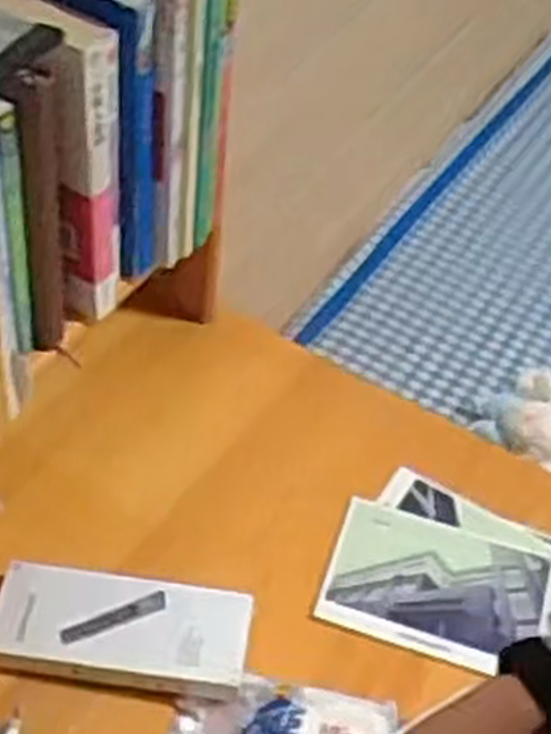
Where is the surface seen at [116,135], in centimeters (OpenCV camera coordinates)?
(-10.3, -15.0, 73.2)

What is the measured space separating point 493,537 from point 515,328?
22.03 inches

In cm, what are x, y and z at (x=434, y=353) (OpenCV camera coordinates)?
(18.5, -1.6, 135.1)

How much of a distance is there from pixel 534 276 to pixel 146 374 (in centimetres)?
66.5

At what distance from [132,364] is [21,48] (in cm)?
39.4

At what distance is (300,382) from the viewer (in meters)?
0.964

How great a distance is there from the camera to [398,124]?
1523 mm

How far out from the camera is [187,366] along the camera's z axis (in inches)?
37.93

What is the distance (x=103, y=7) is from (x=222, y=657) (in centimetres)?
42.2

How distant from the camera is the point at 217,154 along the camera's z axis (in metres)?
0.851

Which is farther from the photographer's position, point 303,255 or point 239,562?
point 303,255

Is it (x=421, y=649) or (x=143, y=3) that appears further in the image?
(x=421, y=649)

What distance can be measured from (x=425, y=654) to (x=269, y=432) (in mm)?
219

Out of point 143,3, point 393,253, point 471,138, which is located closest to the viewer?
point 143,3

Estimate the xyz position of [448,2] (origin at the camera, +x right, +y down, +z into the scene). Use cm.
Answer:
(22.3, -47.0, 147.7)

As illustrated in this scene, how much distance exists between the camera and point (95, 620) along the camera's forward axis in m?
0.769

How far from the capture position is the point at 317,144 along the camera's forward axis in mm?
1438

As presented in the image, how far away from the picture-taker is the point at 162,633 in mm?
767

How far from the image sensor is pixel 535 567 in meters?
0.860

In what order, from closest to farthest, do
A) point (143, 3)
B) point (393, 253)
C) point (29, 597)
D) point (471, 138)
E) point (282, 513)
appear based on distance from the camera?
point (143, 3)
point (29, 597)
point (282, 513)
point (393, 253)
point (471, 138)

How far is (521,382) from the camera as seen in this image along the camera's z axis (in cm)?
132.5

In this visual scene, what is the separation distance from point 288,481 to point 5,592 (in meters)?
0.236

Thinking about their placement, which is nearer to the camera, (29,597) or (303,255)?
(29,597)
